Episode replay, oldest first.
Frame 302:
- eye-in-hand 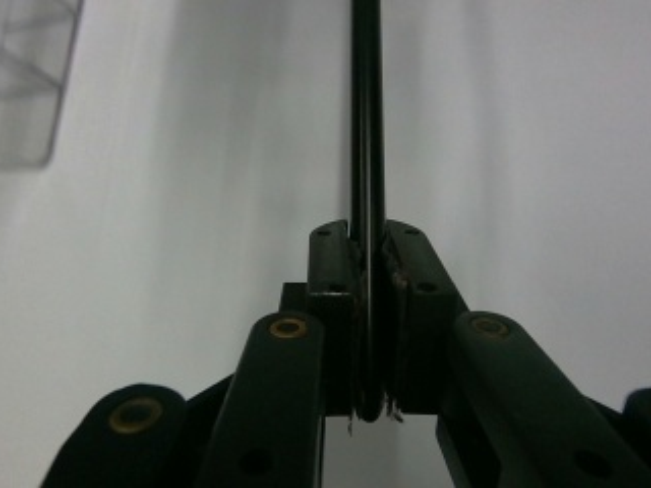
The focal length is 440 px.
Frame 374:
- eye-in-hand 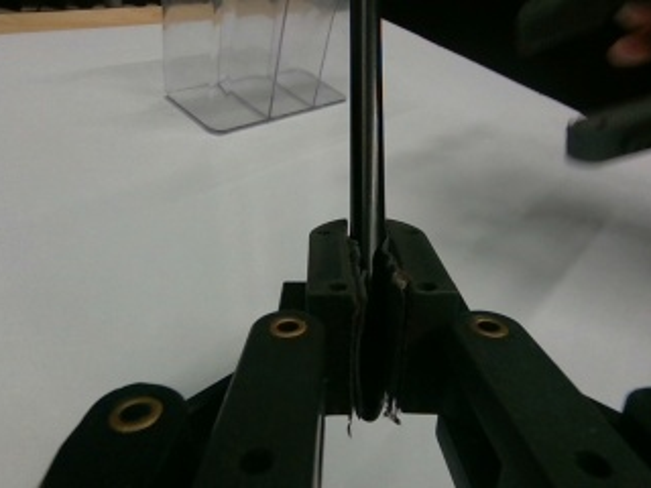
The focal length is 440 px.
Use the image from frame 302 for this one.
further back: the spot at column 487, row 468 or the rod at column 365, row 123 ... The rod at column 365, row 123.
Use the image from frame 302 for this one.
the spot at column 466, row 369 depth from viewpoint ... 0.07m.
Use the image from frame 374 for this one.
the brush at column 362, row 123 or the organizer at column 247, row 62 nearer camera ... The brush.
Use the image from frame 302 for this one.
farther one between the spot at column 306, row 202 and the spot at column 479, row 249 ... The spot at column 306, row 202.
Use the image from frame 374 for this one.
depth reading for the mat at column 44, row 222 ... 0.19m.
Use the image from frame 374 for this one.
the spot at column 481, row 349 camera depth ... 0.07m.
